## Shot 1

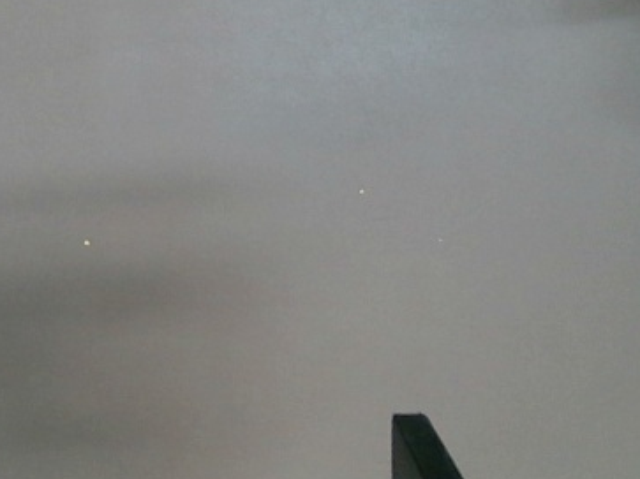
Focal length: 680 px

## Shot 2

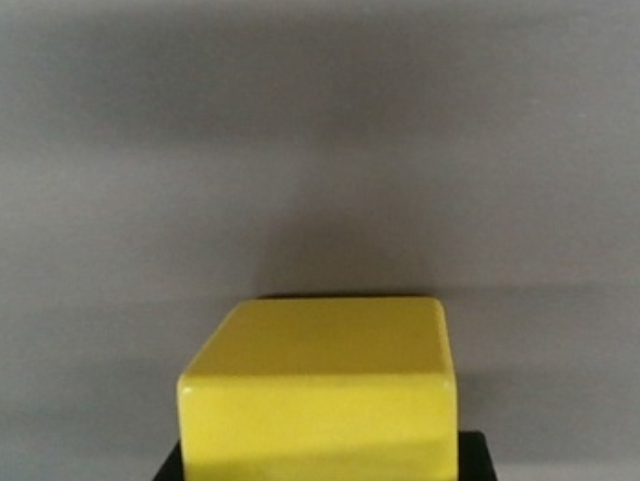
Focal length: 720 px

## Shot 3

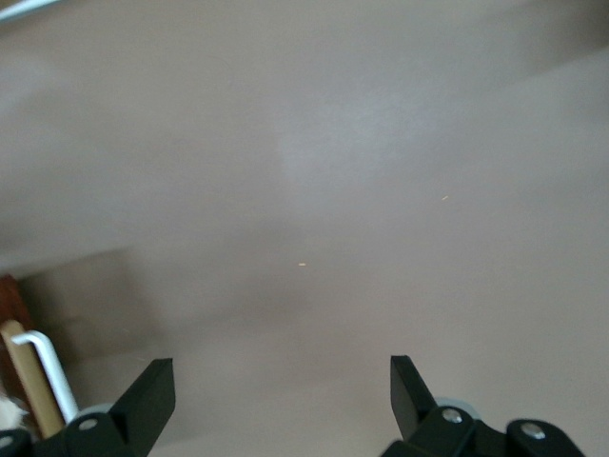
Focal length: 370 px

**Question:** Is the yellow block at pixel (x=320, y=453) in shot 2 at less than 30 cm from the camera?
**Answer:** yes

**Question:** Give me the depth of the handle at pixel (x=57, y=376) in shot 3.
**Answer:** ~47.2 cm

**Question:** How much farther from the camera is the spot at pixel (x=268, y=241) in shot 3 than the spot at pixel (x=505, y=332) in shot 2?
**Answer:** 41.4 cm

